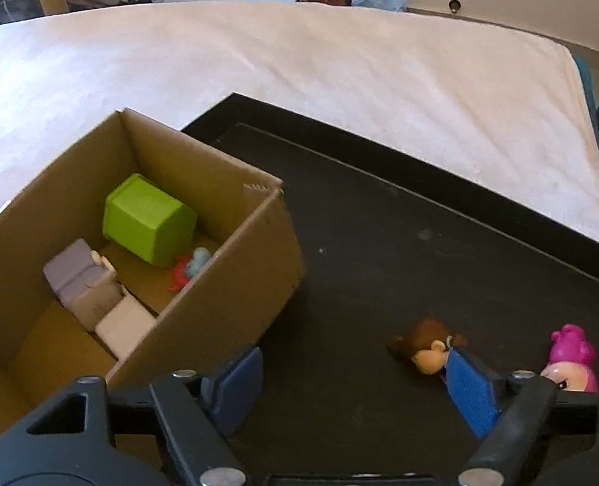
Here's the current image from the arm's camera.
Estimate the camera's range to the grey block at [79, 280]. Roughly is fine. Write numbers in words.
ten inches
From this vantage point, how far off is the white charger at [123, 325]? Roughly is fine. Write numbers in words.
eleven inches
Estimate the real-world distance between the white charger at [123, 325] and the surface at [39, 361]. Roughly is fine. Write numbers in words.
three inches
Of the black tray at [400, 236] and the cardboard box at [247, 265], which lies nearer to the camera?
the cardboard box
Which has the larger distance to the camera, the surface at [201, 391] or the green block at [147, 218]?
the green block at [147, 218]
